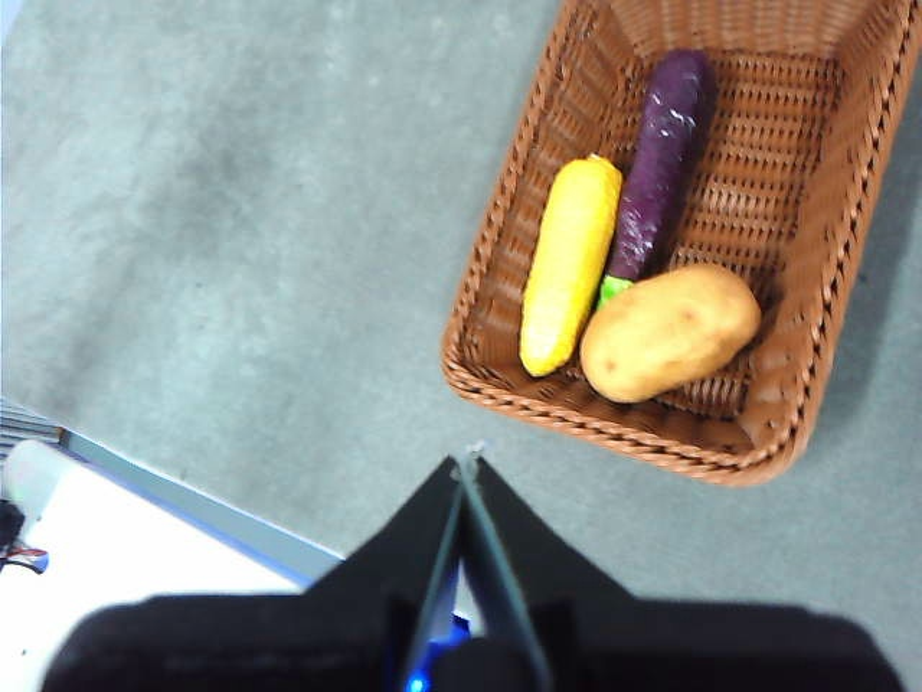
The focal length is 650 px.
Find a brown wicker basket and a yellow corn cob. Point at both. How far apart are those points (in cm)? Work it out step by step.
Brown wicker basket: at (814, 72), depth ≈ 38.6 cm
Yellow corn cob: at (578, 224), depth ≈ 36.9 cm
Offset in the image plane ≈ 16.9 cm
Depth offset = 38.6 - 36.9 = 1.7 cm
Distance = √(offset in the image plane² + depth offset²) = √(16.9² + 1.7²) = 17.0 cm
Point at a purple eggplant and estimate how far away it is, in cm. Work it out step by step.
Pixel: (677, 118)
Edge pixels: (629, 173), (687, 187)
Apparent span = √((687 - 629)² + (187 - 173)²) = 60 px
True span ≈ 3.4 cm
Depth = focal length · true span / apparent span = 650 · 3.4 / 60 = 36.8 cm
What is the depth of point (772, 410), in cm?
30.9
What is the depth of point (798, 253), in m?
0.35
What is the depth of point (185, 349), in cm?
53.4
